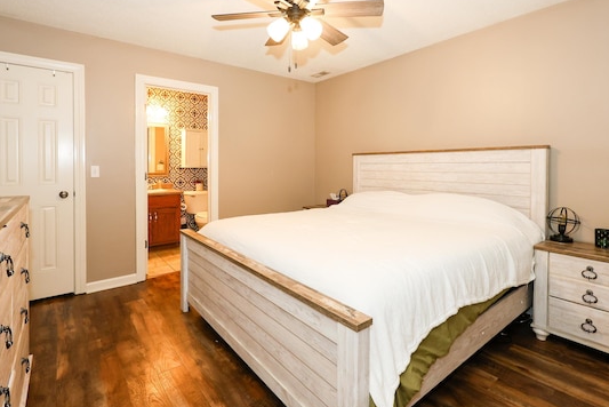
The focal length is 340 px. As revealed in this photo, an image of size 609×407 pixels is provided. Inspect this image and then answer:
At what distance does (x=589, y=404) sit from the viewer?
1.75m

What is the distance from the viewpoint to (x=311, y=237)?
85.7 inches

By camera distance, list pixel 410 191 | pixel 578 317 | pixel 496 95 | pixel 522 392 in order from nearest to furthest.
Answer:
pixel 522 392, pixel 578 317, pixel 496 95, pixel 410 191

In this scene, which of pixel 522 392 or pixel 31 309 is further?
pixel 31 309

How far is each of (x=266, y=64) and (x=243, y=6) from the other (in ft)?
4.75

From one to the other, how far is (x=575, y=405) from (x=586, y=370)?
1.45 ft

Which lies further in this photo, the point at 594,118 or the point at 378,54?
the point at 378,54

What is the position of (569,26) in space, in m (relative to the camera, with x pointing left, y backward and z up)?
(-2.00, -2.59, 1.33)

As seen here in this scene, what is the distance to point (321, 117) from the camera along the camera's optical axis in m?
4.98

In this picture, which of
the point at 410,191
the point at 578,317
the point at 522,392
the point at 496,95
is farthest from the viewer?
the point at 410,191

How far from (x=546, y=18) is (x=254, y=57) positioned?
278 centimetres

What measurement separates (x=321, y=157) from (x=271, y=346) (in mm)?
3586

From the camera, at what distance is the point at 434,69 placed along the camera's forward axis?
3.49 metres

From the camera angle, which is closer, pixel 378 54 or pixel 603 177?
pixel 603 177

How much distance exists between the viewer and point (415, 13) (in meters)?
2.84

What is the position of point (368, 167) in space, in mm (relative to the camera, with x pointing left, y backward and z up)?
(-762, -4083, 423)

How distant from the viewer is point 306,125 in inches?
198

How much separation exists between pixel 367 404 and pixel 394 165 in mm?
2868

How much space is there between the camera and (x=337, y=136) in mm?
4725

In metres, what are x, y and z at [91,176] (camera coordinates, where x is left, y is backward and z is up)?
(2.08, -3.42, 0.26)

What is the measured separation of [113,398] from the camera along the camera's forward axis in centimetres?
184

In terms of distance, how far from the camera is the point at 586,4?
2501mm

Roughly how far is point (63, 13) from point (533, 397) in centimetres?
428
